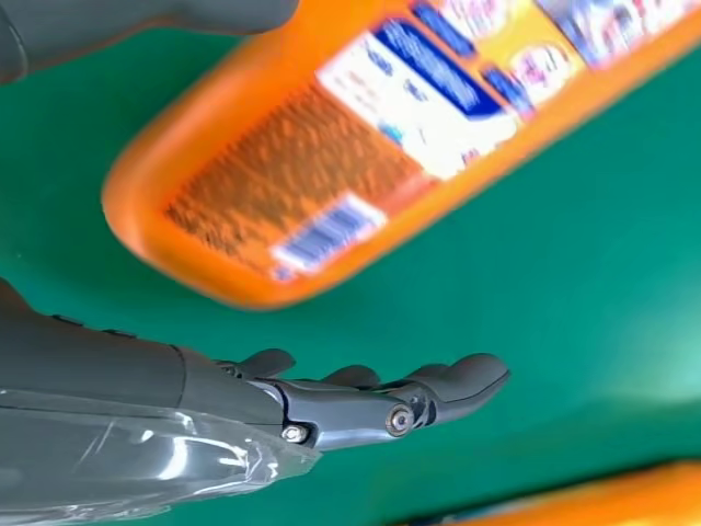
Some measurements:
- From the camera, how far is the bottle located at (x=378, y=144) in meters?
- 0.115 m
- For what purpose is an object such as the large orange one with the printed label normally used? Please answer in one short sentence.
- It is a plastic container normally used to store and dispense a product.
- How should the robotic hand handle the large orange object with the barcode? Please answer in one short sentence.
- It should grip the object firmly around its body without squeezing hard enough to deform the plastic.
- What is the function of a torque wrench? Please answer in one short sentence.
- A torque wrench tightens a fastener to a specified torque.
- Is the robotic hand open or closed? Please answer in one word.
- Open
